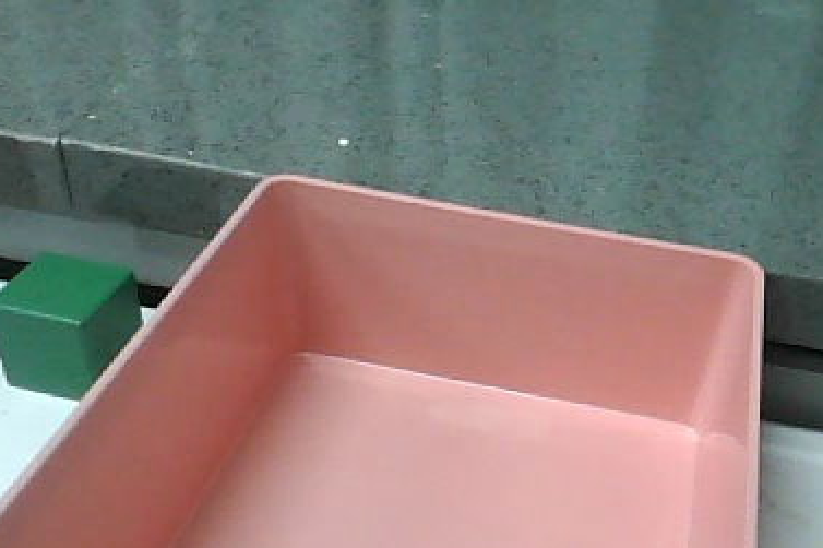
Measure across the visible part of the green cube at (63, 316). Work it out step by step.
True size ~ 6.6 cm
Edges: (49, 391), (74, 259)
Size in the image = sqrt((74 - 49)**2 + (391 - 259)**2) = 134 px
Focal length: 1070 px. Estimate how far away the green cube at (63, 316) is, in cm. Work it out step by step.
Depth = focal length * true size / size in the image = 1070 * 6.6 / 134 = 52.7 cm
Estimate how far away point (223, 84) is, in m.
0.596
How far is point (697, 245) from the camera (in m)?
0.519
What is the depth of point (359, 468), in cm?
50.2
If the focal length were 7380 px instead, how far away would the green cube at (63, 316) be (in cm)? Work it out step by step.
Depth = focal length * true size / size in the image = 7380 * 6.6 / 134 = 363.5 cm
